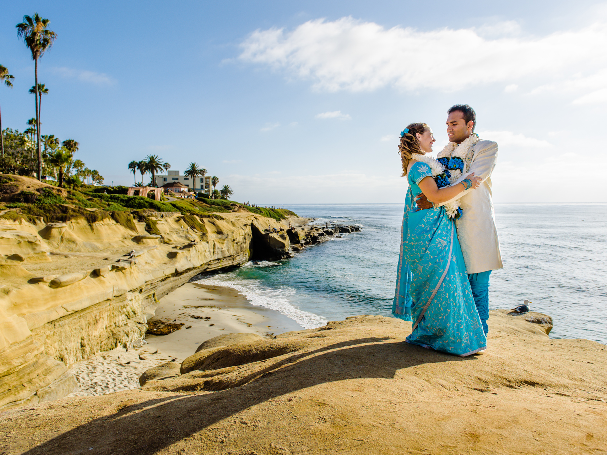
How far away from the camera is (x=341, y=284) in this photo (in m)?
18.2

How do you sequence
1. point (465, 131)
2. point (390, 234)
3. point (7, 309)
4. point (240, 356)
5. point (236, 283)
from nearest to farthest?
point (465, 131)
point (240, 356)
point (7, 309)
point (236, 283)
point (390, 234)

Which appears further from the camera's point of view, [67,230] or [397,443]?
[67,230]

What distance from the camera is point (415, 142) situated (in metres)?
3.37

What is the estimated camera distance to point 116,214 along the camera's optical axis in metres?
15.7

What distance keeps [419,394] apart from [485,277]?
1623 millimetres

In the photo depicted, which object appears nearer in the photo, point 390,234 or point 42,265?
point 42,265

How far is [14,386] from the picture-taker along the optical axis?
532 centimetres

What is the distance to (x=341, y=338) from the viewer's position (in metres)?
4.44

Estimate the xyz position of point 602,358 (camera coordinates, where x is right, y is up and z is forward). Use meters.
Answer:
(3.73, -1.64, 3.84)

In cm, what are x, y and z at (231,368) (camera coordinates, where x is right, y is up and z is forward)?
(-94, -184, 412)

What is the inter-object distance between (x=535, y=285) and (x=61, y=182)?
125 ft

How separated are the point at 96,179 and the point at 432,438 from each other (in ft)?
272

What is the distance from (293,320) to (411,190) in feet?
32.7

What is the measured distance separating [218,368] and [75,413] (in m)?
2.27

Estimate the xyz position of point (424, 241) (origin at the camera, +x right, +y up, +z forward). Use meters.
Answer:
(1.28, -0.15, 3.31)

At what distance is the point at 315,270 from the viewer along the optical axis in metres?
22.5

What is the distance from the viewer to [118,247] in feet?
44.5

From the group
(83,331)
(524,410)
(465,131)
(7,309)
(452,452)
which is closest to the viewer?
(452,452)

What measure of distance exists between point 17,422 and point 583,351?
6.29 m

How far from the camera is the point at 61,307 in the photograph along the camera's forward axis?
7.39m

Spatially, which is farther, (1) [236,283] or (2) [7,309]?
(1) [236,283]

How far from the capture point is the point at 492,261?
3290 millimetres
